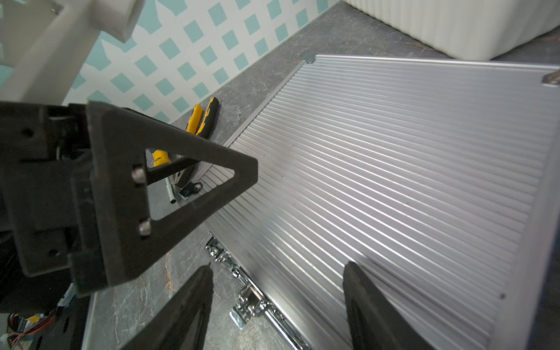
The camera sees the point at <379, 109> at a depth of 157 mm.
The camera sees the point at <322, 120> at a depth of 173 mm.
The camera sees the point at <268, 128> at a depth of 193 mm.
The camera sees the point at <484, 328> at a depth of 79 mm.
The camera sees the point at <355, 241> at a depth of 111 mm.
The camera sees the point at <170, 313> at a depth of 65 mm.
